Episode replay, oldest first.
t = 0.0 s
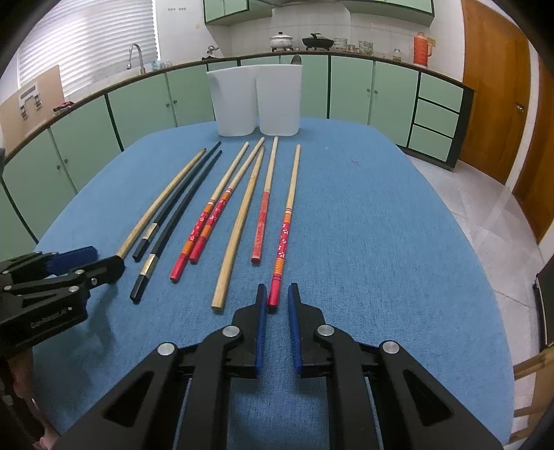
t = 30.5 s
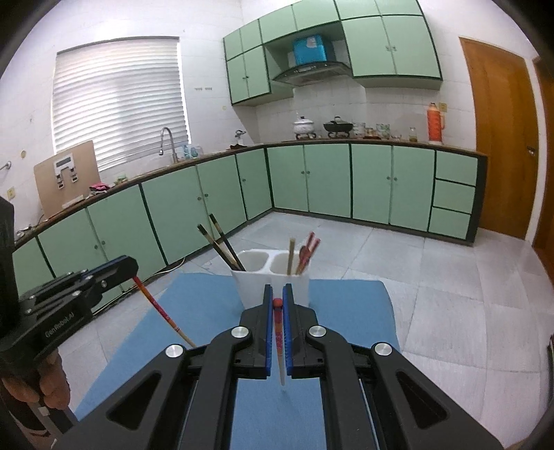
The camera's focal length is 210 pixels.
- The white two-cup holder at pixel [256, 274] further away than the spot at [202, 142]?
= No
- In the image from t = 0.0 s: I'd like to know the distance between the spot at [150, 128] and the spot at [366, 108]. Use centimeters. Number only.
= 167.1
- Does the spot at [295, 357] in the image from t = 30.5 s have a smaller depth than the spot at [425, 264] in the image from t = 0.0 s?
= Yes
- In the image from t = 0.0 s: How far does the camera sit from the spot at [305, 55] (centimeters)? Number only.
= 129.2
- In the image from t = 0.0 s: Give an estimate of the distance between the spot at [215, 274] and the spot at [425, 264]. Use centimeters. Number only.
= 15.4
